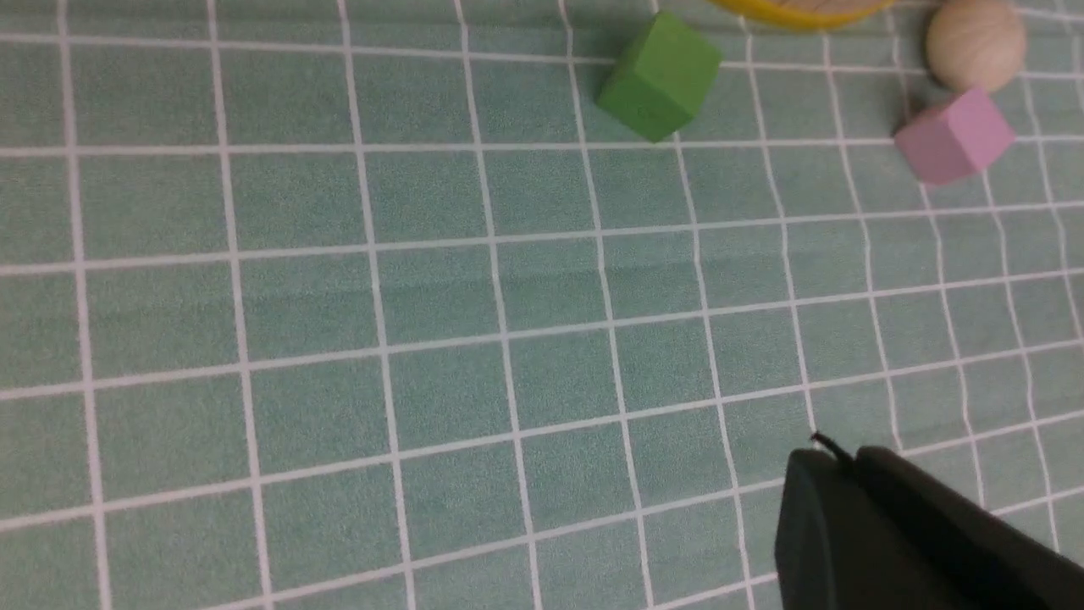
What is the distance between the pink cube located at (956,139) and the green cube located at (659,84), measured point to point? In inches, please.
6
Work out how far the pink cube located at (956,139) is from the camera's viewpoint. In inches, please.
14
